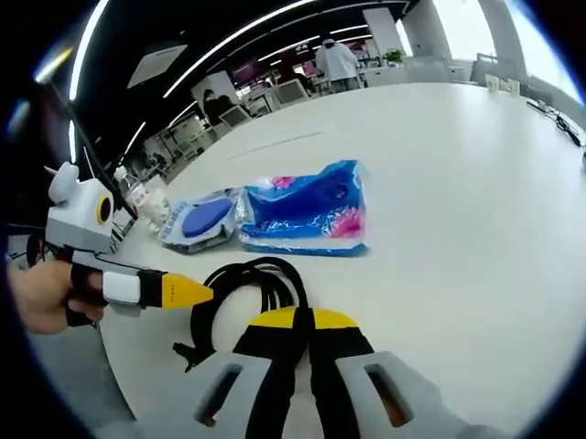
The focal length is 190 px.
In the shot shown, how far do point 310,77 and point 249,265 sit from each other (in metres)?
3.363

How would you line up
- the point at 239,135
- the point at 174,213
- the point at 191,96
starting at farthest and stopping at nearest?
the point at 191,96 > the point at 239,135 > the point at 174,213

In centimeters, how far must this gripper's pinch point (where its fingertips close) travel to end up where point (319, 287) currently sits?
1.0

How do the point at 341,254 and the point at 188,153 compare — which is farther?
the point at 188,153

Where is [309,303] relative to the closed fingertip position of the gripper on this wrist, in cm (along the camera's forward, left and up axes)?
(-0.1, 0.6, -0.1)

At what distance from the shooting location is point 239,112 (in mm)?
2416

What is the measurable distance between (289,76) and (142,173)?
5.202 meters

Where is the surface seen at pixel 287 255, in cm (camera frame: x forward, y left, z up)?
(16.8, 1.2, -2.9)

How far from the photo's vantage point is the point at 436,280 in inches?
3.94

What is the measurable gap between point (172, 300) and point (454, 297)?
0.633 ft

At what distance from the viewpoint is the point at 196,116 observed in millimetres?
4473

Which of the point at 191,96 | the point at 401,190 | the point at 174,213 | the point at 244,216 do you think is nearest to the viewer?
the point at 401,190

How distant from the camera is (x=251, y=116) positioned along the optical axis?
254.9 centimetres

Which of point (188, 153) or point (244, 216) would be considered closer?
point (244, 216)

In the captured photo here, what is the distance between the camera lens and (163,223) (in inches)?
12.27

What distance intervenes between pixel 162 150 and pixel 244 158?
6.063m

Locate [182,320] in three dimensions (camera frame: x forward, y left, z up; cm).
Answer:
(14.9, 12.1, -9.9)

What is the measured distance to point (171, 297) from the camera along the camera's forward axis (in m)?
0.110

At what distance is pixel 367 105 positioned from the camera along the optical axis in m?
0.442

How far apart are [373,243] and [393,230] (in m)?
0.020

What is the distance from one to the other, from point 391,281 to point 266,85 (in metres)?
3.852

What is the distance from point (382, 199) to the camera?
171mm

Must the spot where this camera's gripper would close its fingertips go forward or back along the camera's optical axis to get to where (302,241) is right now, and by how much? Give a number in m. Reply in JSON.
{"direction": "forward", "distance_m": 0.041}

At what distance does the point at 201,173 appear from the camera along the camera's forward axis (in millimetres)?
533

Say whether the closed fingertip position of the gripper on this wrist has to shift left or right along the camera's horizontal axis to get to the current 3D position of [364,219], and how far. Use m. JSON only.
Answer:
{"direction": "right", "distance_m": 0.039}

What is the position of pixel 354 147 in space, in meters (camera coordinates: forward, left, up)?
(0.270, -0.080, 0.114)

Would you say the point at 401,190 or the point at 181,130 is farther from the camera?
the point at 181,130
